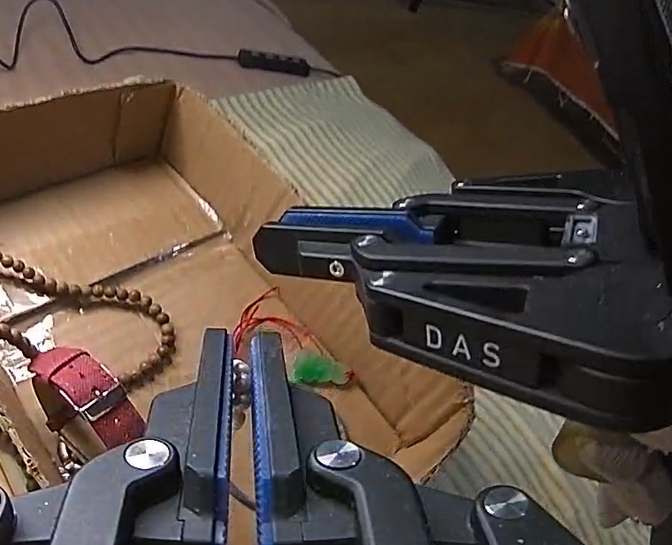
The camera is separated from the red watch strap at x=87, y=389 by 17.6 cm.
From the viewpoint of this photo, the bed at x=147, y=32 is 45.1 cm away.
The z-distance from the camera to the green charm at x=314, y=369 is 28.0 cm.
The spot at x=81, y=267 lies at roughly 26.7 cm from the camera.
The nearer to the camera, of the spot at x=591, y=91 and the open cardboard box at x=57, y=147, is the open cardboard box at x=57, y=147.
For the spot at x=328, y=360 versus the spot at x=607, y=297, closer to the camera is the spot at x=607, y=297.
